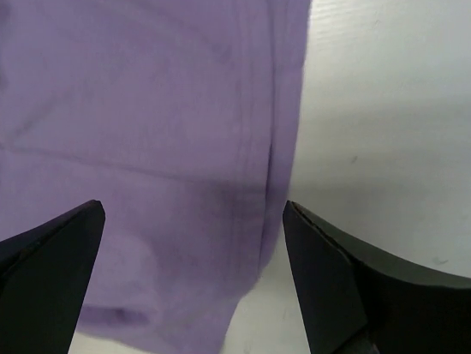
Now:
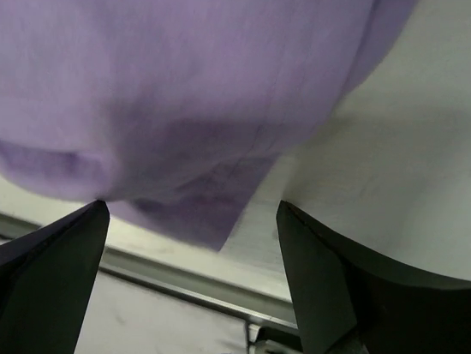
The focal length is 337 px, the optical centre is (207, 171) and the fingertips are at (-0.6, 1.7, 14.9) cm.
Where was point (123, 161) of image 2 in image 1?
[164, 310]
